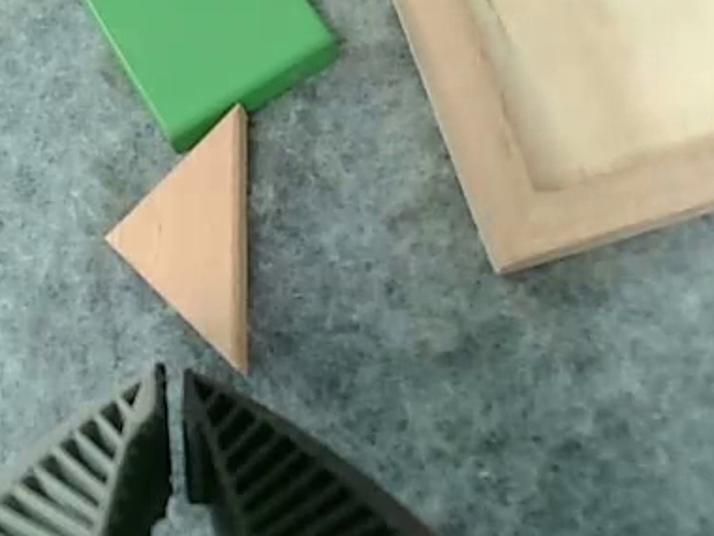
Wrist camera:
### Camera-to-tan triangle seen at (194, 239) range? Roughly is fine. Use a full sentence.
Seen from the camera, the tan triangle seen at (194, 239) lies at a depth of 6 inches.

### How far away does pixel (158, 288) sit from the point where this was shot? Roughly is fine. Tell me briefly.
Along the camera's viewing axis, pixel (158, 288) is 6 inches out.

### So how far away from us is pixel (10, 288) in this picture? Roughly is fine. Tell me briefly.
Pixel (10, 288) lies at roughly 6 inches from the camera.

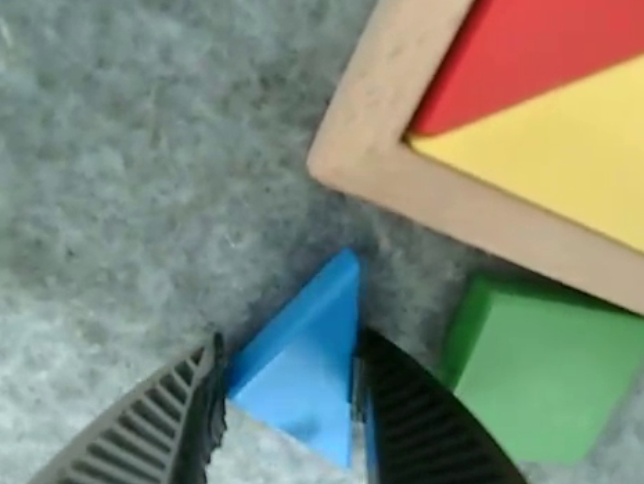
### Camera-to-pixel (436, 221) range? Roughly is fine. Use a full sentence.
Seen from the camera, pixel (436, 221) lies at a depth of 4 inches.

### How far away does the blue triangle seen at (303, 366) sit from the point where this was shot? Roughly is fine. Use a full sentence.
Along the camera's viewing axis, the blue triangle seen at (303, 366) is 4 inches out.

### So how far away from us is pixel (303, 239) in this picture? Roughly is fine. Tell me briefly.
Pixel (303, 239) lies at roughly 4 inches from the camera.

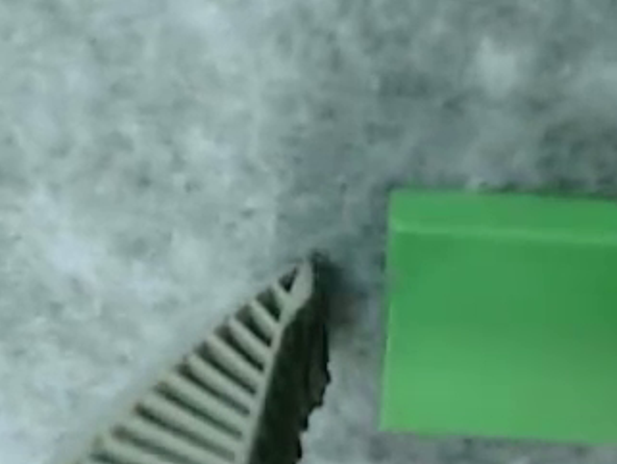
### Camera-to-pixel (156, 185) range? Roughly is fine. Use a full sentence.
Seen from the camera, pixel (156, 185) lies at a depth of 4 inches.

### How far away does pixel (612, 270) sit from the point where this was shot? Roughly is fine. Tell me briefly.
Along the camera's viewing axis, pixel (612, 270) is 4 inches out.

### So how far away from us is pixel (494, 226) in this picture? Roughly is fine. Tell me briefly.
Pixel (494, 226) lies at roughly 4 inches from the camera.

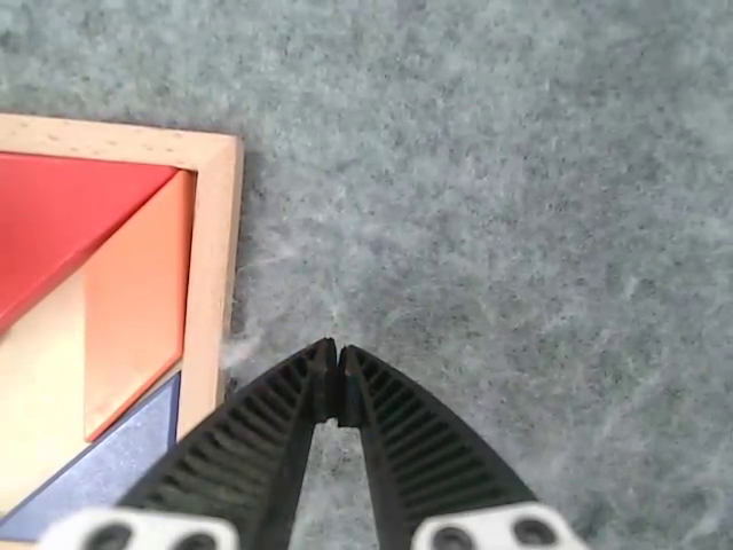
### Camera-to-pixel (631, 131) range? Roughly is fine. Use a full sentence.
Seen from the camera, pixel (631, 131) lies at a depth of 6 inches.

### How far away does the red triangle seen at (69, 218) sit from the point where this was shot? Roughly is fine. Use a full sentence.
Along the camera's viewing axis, the red triangle seen at (69, 218) is 5 inches out.

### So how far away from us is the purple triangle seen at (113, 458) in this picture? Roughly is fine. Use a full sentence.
The purple triangle seen at (113, 458) lies at roughly 5 inches from the camera.

